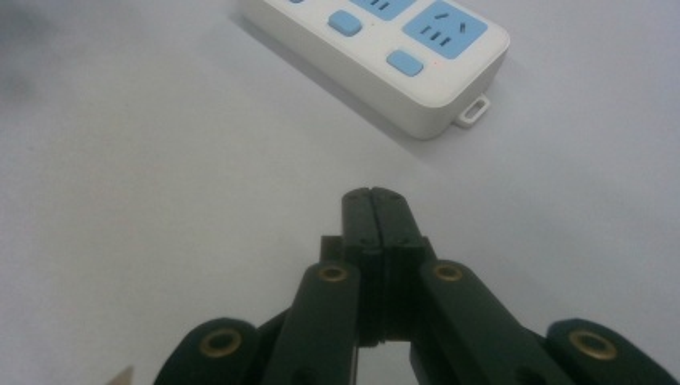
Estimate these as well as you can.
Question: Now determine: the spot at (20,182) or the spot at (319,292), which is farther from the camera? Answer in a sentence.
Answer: Of the spot at (20,182) and the spot at (319,292), the one sitting further away is the spot at (20,182).

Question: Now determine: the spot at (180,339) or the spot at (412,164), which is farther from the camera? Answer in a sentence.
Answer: Of the spot at (180,339) and the spot at (412,164), the one sitting further away is the spot at (412,164).

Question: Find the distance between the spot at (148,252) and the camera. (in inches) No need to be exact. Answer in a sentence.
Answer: From where the picture was taken, the spot at (148,252) is about 7 inches away.

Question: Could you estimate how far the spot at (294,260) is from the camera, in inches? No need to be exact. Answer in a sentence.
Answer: In this image, the depth of the spot at (294,260) is roughly 6 inches.

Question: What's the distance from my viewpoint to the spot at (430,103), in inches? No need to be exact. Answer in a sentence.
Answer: From where the picture was taken, the spot at (430,103) is about 6 inches away.

